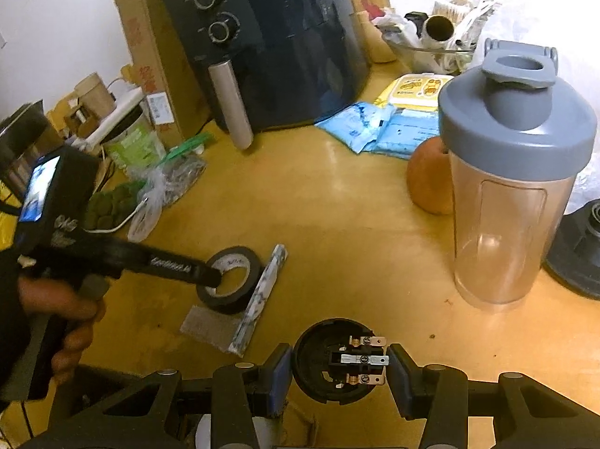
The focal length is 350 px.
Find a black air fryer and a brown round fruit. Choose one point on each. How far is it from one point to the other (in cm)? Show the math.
Black air fryer: at (264, 23), depth ≈ 37.2 cm
Brown round fruit: at (429, 169), depth ≈ 31.0 cm
Gap across the image ≈ 29.2 cm
Depth gap = 37.2 - 31.0 = 6.2 cm
Distance = sqrt(gap across the image^2 + depth gap^2) = sqrt(29.2^2 + 6.2^2) = 29.9 cm
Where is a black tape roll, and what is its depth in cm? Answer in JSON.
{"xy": [230, 258], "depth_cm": 36.1}
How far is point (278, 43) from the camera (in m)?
0.40
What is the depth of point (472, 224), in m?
0.21
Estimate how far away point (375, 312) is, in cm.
30.2
